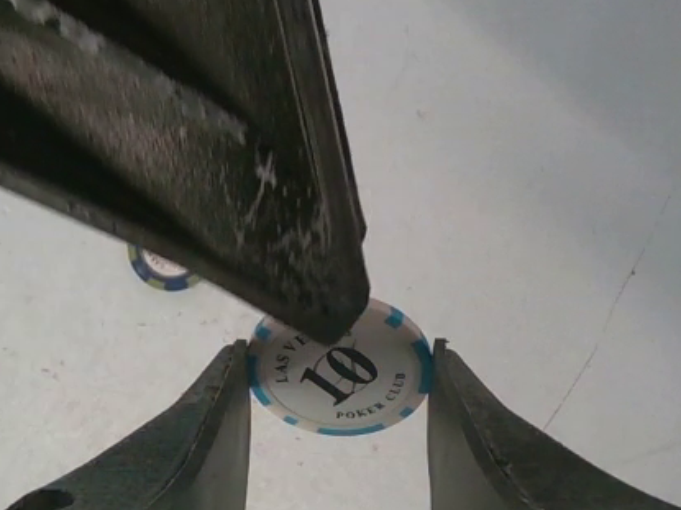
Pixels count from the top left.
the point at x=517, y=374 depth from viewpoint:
29.8 centimetres
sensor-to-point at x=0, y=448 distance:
31.9 centimetres
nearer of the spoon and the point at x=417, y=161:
not visible
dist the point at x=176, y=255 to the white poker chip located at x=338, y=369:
4.7 centimetres
